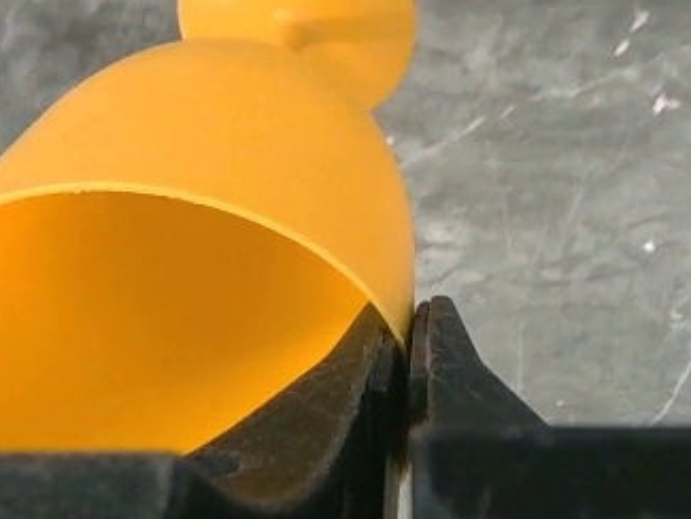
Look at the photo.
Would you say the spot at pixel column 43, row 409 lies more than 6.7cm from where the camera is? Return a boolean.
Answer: True
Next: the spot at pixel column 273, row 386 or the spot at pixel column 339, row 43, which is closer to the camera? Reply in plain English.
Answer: Comparing how far the spot at pixel column 273, row 386 and the spot at pixel column 339, row 43 are from the camera, the nearer is the spot at pixel column 273, row 386.
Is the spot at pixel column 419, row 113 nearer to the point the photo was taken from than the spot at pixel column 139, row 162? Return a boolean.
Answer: False
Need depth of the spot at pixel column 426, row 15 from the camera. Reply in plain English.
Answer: The camera is separated from the spot at pixel column 426, row 15 by 39.0cm.
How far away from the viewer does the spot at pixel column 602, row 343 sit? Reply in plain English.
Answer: Looking through the camera, the spot at pixel column 602, row 343 is about 39.8cm away.
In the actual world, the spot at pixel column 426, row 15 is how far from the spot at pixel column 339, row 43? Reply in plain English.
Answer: A straight line from the spot at pixel column 426, row 15 to the spot at pixel column 339, row 43 would be 15.0cm long.
